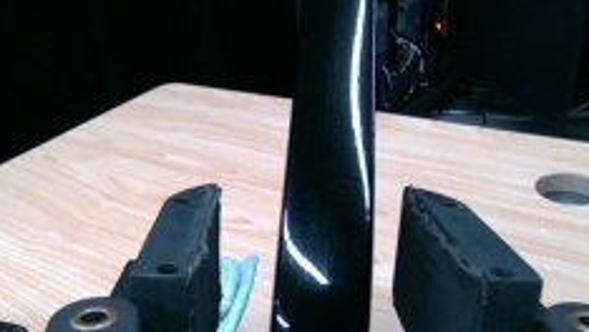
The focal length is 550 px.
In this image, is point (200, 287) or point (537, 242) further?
point (537, 242)

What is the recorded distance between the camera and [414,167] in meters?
0.499

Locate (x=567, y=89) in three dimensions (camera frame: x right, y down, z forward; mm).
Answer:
(782, -216, 1637)

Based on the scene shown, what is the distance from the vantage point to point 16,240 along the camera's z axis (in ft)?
1.519

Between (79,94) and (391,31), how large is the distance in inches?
44.07

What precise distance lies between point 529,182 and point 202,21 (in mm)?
1141

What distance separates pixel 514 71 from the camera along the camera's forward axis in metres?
1.871

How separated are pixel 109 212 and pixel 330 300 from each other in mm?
445

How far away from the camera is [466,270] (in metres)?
0.078

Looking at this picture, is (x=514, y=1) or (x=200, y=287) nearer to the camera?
(x=200, y=287)

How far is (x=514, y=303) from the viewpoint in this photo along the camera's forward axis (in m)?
0.074

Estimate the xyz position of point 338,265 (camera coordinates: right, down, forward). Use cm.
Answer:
(0.6, 1.5, 8.1)

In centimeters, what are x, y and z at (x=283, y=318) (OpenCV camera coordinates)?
(-0.2, 2.3, 8.3)

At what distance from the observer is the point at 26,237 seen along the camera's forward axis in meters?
0.466

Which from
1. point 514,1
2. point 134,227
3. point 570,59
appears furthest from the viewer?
point 514,1

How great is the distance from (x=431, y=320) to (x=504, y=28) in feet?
6.475

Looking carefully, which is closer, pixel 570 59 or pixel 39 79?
pixel 39 79

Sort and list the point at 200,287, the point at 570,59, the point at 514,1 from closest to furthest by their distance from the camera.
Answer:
the point at 200,287, the point at 570,59, the point at 514,1

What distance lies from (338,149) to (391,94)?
2.000m

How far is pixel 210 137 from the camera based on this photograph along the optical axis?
609 mm

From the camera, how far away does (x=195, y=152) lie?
579mm

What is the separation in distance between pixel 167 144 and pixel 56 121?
80.5cm

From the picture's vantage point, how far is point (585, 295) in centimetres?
33.8
